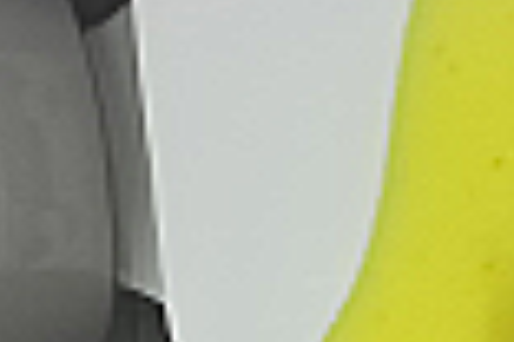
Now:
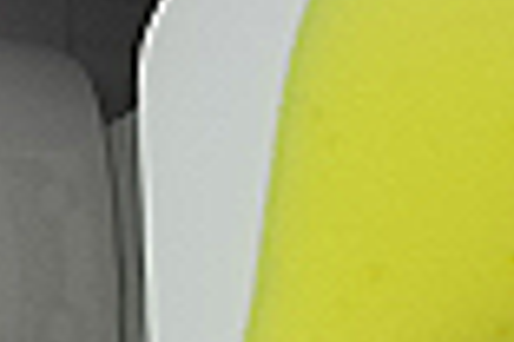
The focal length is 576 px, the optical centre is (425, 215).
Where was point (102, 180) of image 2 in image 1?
[80, 84]
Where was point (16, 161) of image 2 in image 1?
out of view
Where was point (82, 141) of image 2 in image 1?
[57, 45]
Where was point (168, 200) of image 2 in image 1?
[168, 107]
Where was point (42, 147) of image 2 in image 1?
[20, 50]
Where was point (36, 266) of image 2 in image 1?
[25, 166]
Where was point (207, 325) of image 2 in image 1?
[213, 217]
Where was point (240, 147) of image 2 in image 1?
[244, 62]
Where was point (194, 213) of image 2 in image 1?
[197, 120]
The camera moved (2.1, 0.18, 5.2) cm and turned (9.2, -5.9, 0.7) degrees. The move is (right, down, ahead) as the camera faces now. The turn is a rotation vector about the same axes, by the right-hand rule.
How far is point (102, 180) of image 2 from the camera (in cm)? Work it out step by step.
Same point in image 1: (80, 84)
Lens distortion: small
Corrected for the turn = (80, 84) rotated by (-9.2, 5.9, -0.7) degrees = (162, 187)
Parallax in x = 162 - 102 = 60 px
Pixels from centre = 162 - 425 = -263 px
Depth = (focal length * move right - pixels from centre * move ahead) / parallax = (576 * 2.1 - (-263) * 5.2) / 60 = (1209.6 - (-1367.6)) / 60 = 2577.2 / 60 = 43.0 cm
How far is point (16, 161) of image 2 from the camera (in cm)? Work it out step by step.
Same point in image 1: out of view, so can't triangulate
Depth ≈ 40.0 cm
